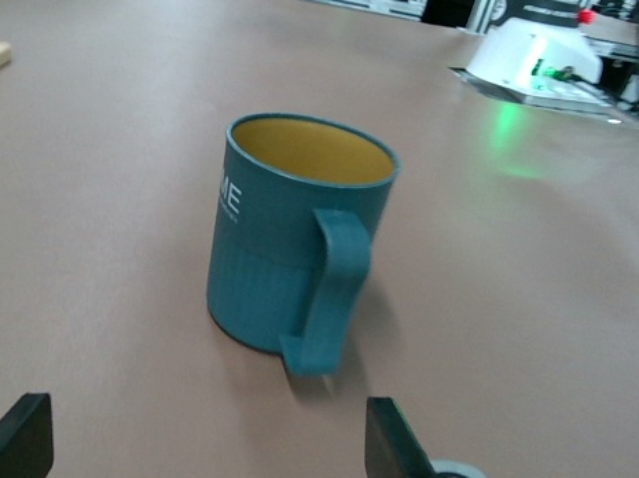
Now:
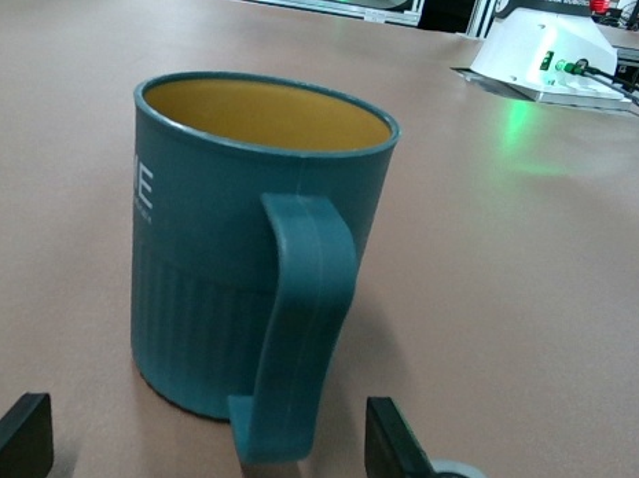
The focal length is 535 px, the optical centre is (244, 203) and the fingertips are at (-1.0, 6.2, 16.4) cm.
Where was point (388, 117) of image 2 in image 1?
[394, 150]
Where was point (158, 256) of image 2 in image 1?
[241, 244]
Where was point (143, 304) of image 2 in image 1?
[223, 275]
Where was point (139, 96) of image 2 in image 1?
[229, 134]
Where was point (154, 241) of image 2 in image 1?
[238, 234]
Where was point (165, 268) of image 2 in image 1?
[245, 252]
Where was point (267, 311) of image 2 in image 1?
[313, 282]
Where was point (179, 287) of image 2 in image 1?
[254, 265]
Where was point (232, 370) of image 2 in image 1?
[284, 319]
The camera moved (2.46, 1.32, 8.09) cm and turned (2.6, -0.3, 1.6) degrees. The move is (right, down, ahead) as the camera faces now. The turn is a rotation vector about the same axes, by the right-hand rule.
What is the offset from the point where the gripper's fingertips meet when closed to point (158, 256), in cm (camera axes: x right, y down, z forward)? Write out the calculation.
Same point in image 1: (241, 244)
Lens distortion: small
Without the rotation = (241, 244) rotated by (-2.6, 0.3, -1.6) degrees = (245, 269)
Parallax in x = 245 − 158 = 87 px
Pixels from centre = 245 − 244 = 1 px
Depth = (focal length × move right − pixels from centre × move ahead) ÷ parallax = (535 × 2.46 − 1 × 8.09) ÷ 87 = (1316.1 − 8.09) ÷ 87 = 1308.01 ÷ 87 = 15.0 cm
Right of the camera = (x − centre x) × depth ÷ focal length = (158 − 244) × 15.0 ÷ 535 = -2.4 cm
Down from the camera = (y − centre y) × depth ÷ focal length = (256 − 203) × 15.0 ÷ 535 = 1.5 cm
Offset = (right, down, depth) − fingertips = (-2.4, 1.5, 15.0) − (-1.0, 6.2, 16.4) = (-1.4, -4.7, -1.4) cm
Between the fingers? no
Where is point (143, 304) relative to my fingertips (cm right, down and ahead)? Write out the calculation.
Same point in image 1: (223, 275)
Lens distortion: small
Without the rotation = (223, 275) rotated by (-2.6, 0.3, -1.6) degrees = (228, 300)
Parallax in x = 228 − 143 = 85 px
Pixels from centre = 228 − 244 = -16 px
Depth = (focal length × move right − pixels from centre × move ahead) ÷ parallax = (535 × 2.46 − (-16) × 8.09) ÷ 85 = (1316.1 − (-129.44)) ÷ 85 = 1445.54 ÷ 85 = 17.0 cm
Right of the camera = (x − centre x) × depth ÷ focal length = (143 − 244) × 17.0 ÷ 535 = -3.2 cm
Down from the camera = (y − centre y) × depth ÷ focal length = (304 − 203) × 17.0 ÷ 535 = 3.2 cm
Offset = (right, down, depth) − fingertips = (-3.2, 3.2, 17.0) − (-1.0, 6.2, 16.4) = (-2.2, -3.0, 0.6) cm
Between the fingers? no
